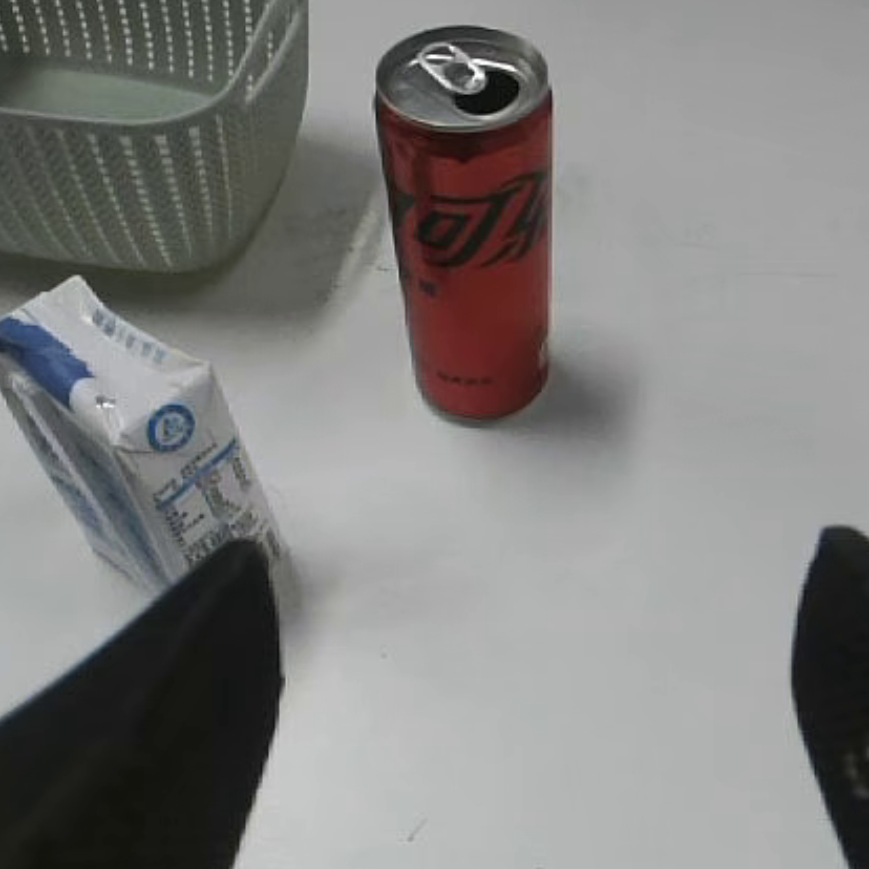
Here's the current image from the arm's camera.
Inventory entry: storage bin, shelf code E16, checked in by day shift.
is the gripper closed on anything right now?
No, the gripper is open with nothing between its fingers.
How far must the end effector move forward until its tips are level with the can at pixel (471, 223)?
215 mm
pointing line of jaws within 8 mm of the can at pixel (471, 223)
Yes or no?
No
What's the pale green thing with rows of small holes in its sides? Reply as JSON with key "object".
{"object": "basket"}
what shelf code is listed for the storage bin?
The listed shelf code is E16.
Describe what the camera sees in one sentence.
A red drink can, a blue-and-white carton and part of a pale green perforated basket sit on a white surface, with two dark gripper fingers in the foreground.
